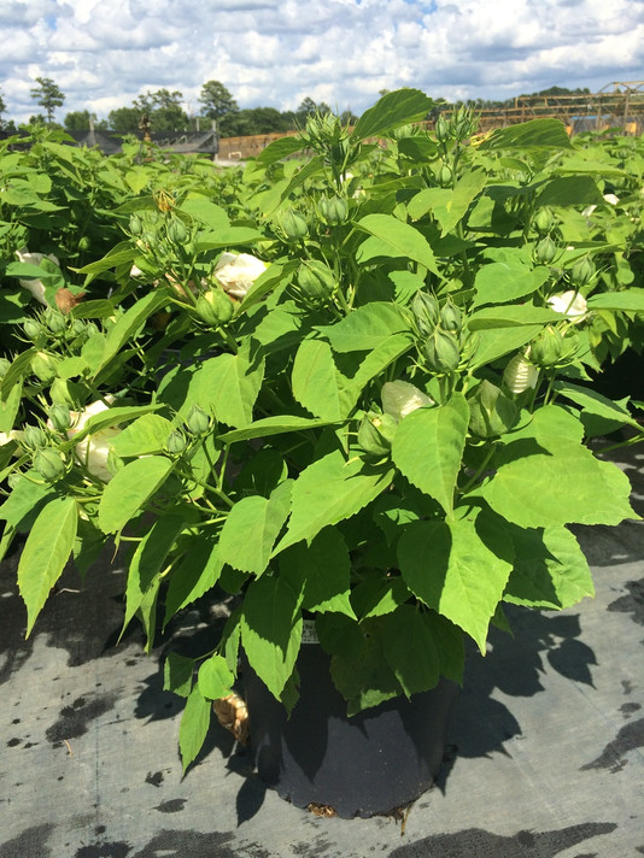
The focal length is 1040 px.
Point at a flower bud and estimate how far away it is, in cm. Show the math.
Pixel: (491, 411)
Opposite edges: (486, 380), (493, 436)
Span in pixels = sqrt((493 - 486)^2 + (436 - 380)^2) = 56 px
Physical span: about 5.5 cm
Distance from the camera = focal length * physical span / span in pixels = 1040 * 5.5 / 56 = 102.1 cm
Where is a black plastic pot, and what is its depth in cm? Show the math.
Pixel: (345, 745)
Opposite edges: (251, 728), (441, 757)
Span in pixels = sqrt((441 - 251)^2 + (757 - 728)^2) = 192 px
Physical span: about 27.0 cm
Distance from the camera = focal length * physical span / span in pixels = 1040 * 27.0 / 192 = 146.2 cm
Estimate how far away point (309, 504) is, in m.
1.004
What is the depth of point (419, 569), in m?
1.053
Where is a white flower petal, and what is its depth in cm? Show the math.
Pixel: (402, 399)
Opposite edges: (381, 398), (433, 400)
Span in pixels = sqrt((433 - 381)^2 + (400 - 398)^2) = 52 px
Physical span: about 5.2 cm
Distance from the camera = focal length * physical span / span in pixels = 1040 * 5.2 / 52 = 104.0 cm
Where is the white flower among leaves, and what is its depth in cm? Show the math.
Pixel: (93, 442)
Opposite edges: (87, 406), (103, 481)
Span in pixels = sqrt((103 - 87)^2 + (481 - 406)^2) = 77 px
Physical span: about 8.6 cm
Distance from the camera = focal length * physical span / span in pixels = 1040 * 8.6 / 77 = 116.2 cm
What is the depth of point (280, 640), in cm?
117.9
